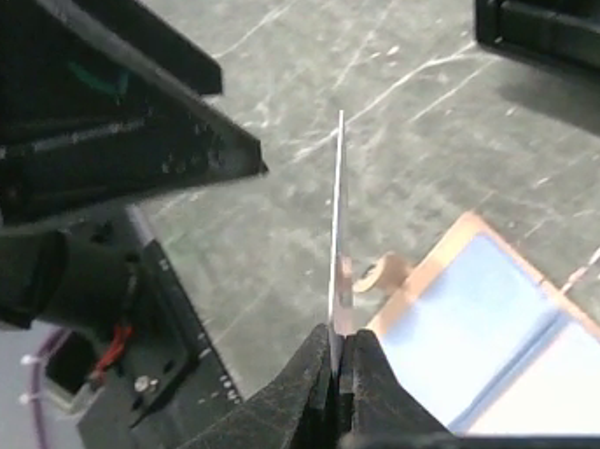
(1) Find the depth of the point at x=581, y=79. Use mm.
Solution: It's roughly 302 mm from the lens.
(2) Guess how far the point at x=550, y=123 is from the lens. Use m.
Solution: Roughly 0.338 m from the viewpoint.
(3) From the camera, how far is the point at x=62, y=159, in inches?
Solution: Approximately 7.9 in.
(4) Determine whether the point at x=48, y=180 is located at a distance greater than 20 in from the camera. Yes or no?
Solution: no
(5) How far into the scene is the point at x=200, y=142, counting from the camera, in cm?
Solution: Around 21.4 cm.
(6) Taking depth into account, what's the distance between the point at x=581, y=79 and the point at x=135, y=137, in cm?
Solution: Estimated: 20.3 cm.
